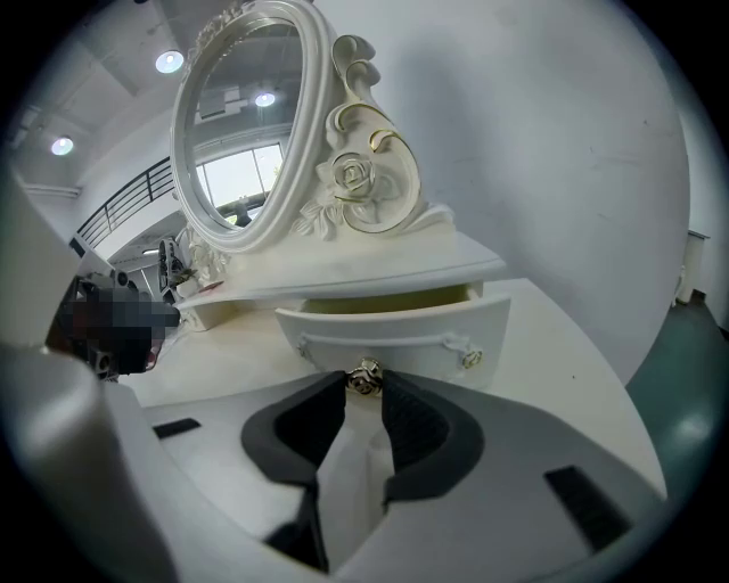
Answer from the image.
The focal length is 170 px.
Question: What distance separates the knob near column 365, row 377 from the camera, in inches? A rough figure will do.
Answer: 4 in

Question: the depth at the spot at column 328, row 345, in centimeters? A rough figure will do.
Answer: 12 cm

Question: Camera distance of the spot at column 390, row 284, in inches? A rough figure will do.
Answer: 5 in

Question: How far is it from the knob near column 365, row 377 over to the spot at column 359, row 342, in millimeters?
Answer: 23 mm

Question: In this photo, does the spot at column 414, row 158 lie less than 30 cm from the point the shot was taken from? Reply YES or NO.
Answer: YES

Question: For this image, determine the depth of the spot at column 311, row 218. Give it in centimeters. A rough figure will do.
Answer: 25 cm

